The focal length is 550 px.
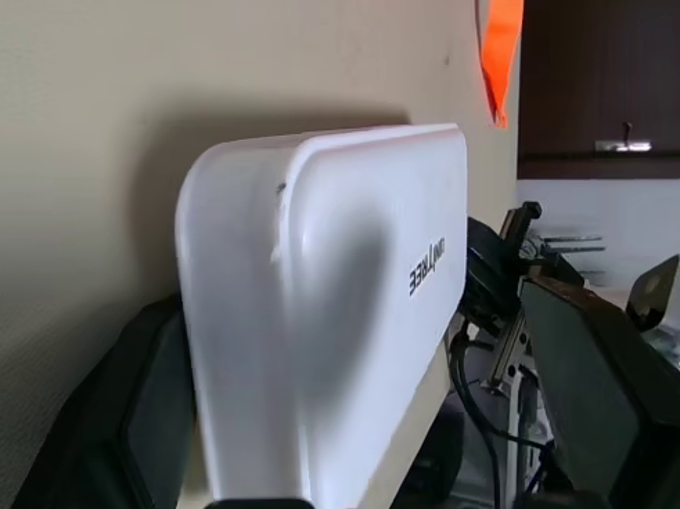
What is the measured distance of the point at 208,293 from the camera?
102 mm

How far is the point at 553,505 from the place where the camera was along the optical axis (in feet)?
0.213

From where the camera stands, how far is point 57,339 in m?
0.100

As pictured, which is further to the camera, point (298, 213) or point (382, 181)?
point (382, 181)

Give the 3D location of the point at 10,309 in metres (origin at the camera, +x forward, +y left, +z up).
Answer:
(0.091, 0.056, -0.009)

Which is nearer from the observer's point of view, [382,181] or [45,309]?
[45,309]

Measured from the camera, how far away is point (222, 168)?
0.102m

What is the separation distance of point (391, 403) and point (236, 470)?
0.060 m

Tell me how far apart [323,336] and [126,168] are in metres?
0.054

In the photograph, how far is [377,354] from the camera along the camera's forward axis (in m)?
0.145

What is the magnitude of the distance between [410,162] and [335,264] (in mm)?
64

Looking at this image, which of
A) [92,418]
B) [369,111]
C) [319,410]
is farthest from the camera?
[369,111]

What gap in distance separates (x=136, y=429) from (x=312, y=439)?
0.039 metres

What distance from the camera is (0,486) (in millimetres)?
91

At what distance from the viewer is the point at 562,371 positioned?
4.10 inches

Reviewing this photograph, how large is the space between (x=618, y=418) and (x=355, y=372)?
0.061 metres

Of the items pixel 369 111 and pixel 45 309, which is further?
pixel 369 111

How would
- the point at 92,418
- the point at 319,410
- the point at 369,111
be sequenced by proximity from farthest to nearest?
the point at 369,111 > the point at 319,410 > the point at 92,418

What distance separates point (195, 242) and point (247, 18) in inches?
3.07

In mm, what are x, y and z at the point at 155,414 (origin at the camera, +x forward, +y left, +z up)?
(89, 31, -27)

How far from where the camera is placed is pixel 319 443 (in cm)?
11.1

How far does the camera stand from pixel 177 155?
5.01 inches

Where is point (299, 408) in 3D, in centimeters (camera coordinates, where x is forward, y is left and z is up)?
(10.4, 0.8, -3.0)
